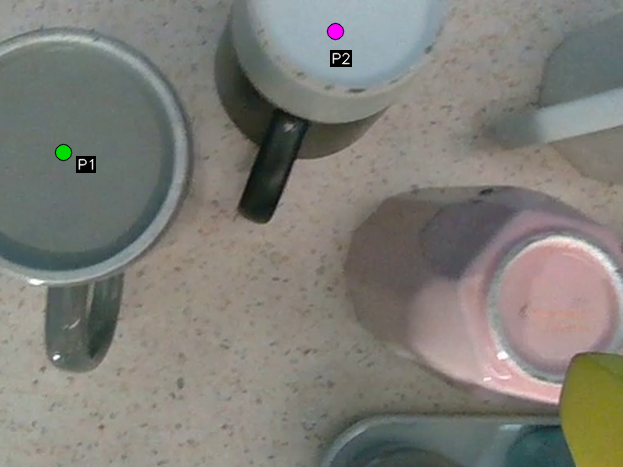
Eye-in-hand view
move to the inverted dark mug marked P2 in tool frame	2.1 cm to the right, 2.5 cm up, 12.4 cm forward.
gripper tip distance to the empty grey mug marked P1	10.7 cm.
